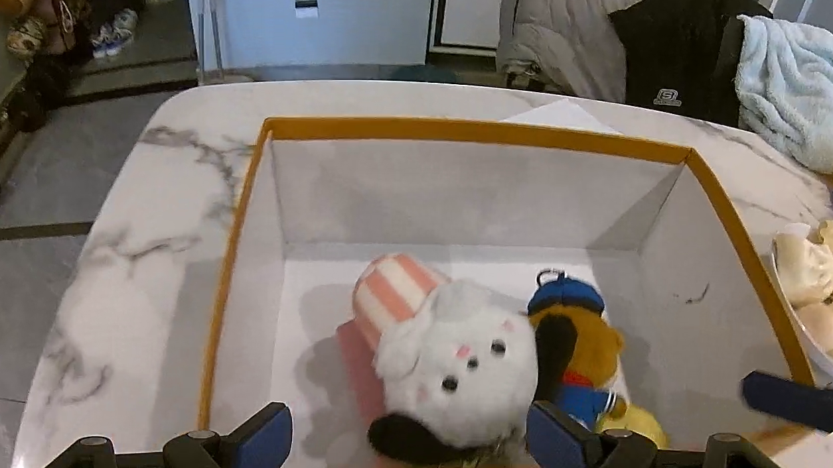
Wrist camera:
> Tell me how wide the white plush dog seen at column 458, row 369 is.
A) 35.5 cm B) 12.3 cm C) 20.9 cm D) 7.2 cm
D) 7.2 cm
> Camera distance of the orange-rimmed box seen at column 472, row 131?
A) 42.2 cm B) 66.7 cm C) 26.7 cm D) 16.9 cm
C) 26.7 cm
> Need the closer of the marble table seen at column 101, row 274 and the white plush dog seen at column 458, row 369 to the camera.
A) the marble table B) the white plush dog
B) the white plush dog
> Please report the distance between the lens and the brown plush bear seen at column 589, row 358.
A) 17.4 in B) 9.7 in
B) 9.7 in
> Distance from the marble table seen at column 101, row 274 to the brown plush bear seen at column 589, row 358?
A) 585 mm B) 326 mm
B) 326 mm
